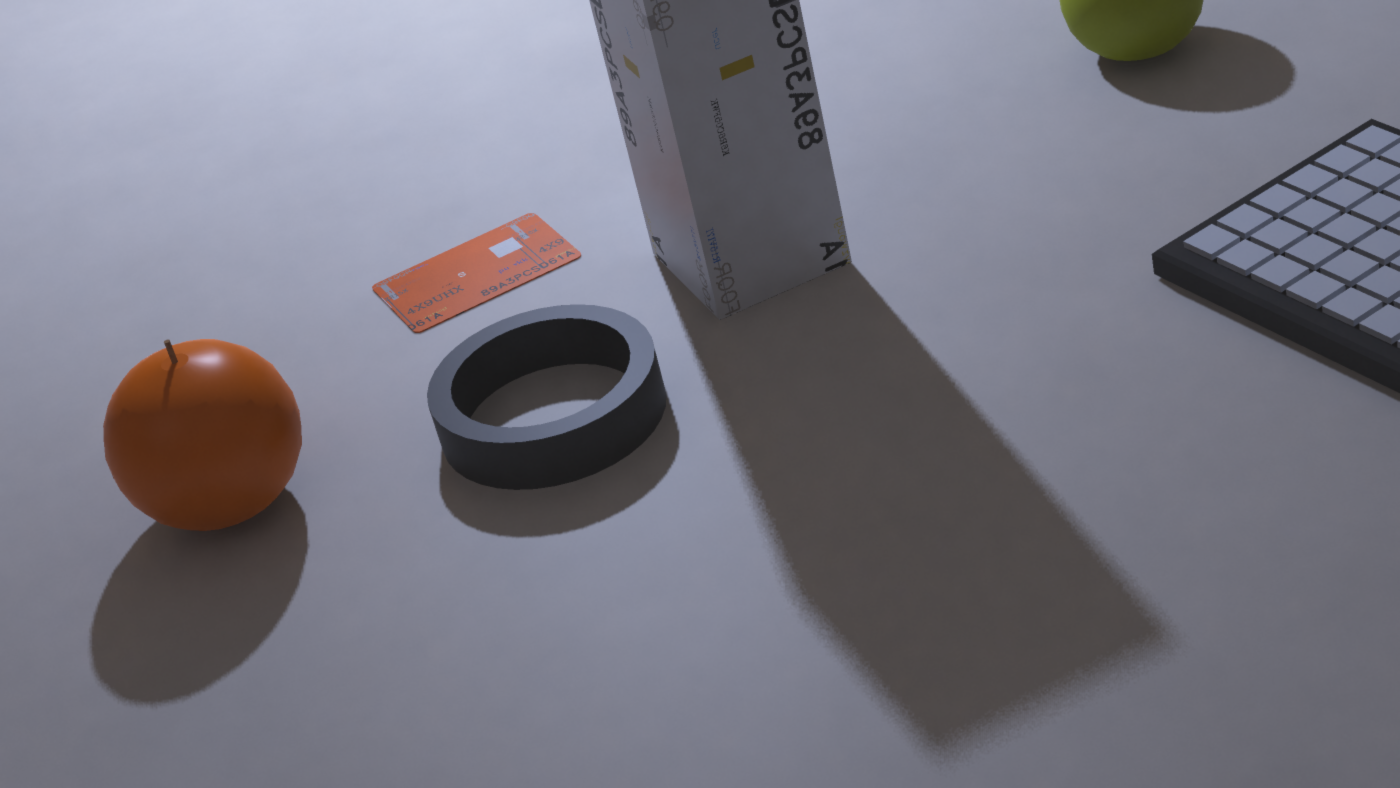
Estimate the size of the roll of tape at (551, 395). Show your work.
True size ≈ 9.4 cm
Opposite edges: (437, 432), (657, 362)
Apparent size = √((657 − 437)² + (432 − 362)²) = 231 px
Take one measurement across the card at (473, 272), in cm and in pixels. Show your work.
True size ≈ 8.5 cm
Opposite edges: (393, 310), (557, 233)
Apparent size = √((557 − 393)² + (310 − 233)²) = 181 px
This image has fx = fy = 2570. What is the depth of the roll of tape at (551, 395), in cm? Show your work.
Distance = focal length × true size / apparent size = 2570 × 9.4 / 231 = 104.6 cm
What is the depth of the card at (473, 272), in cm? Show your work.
Distance = focal length × true size / apparent size = 2570 × 8.5 / 181 = 120.7 cm
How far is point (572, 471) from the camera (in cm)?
103.0
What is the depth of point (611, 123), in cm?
127.0
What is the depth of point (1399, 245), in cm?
102.0
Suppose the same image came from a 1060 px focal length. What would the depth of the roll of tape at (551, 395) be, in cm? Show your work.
Distance = focal length × true size / apparent size = 1060 × 9.4 / 231 = 43.1 cm
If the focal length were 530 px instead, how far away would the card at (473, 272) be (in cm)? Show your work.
Distance = focal length × true size / apparent size = 530 × 8.5 / 181 = 24.9 cm
